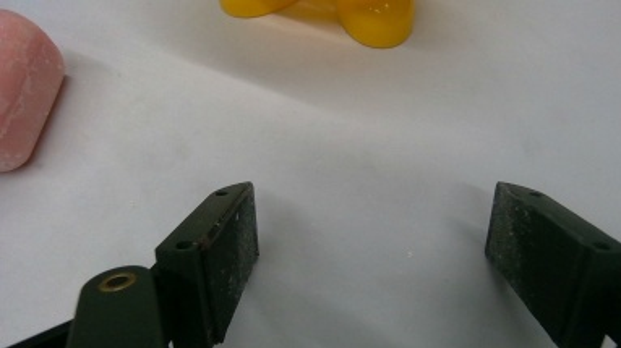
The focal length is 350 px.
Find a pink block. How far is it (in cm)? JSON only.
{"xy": [25, 97], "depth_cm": 11.3}
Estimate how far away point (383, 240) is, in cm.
10.6
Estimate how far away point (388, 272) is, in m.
0.10
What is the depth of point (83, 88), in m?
0.14
